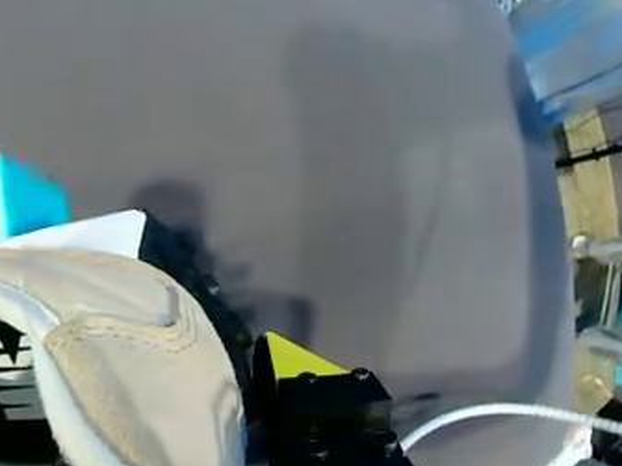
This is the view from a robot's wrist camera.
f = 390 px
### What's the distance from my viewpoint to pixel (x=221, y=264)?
around 0.353 m

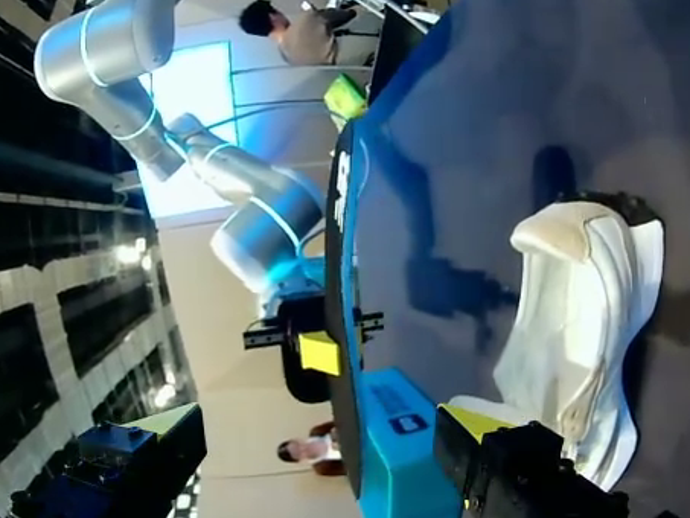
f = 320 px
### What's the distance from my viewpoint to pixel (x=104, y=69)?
around 0.248 m

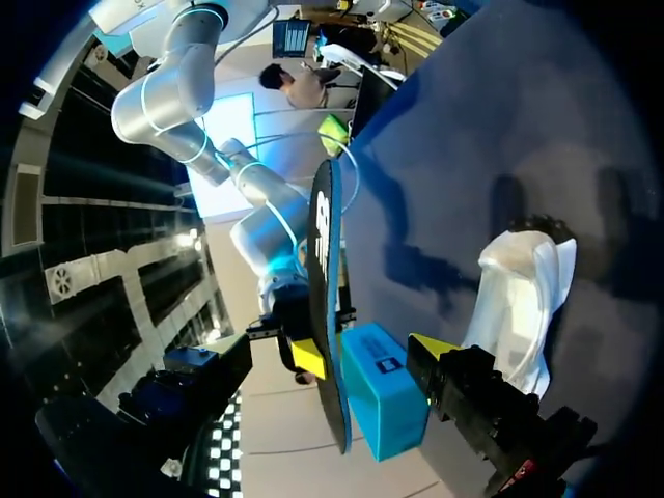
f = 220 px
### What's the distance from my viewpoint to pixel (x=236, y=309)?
around 2.396 m

